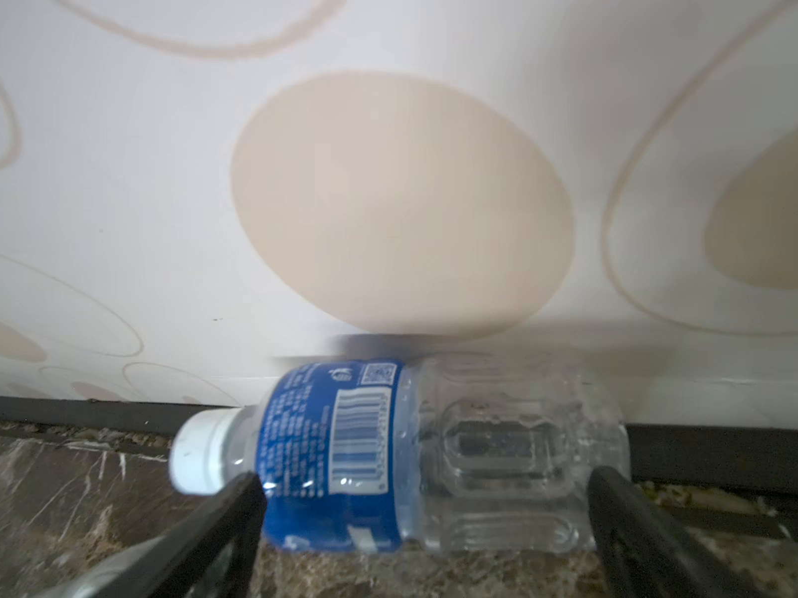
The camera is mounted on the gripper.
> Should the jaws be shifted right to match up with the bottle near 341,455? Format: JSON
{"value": false}
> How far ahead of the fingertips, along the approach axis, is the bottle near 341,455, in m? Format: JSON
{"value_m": 0.012}
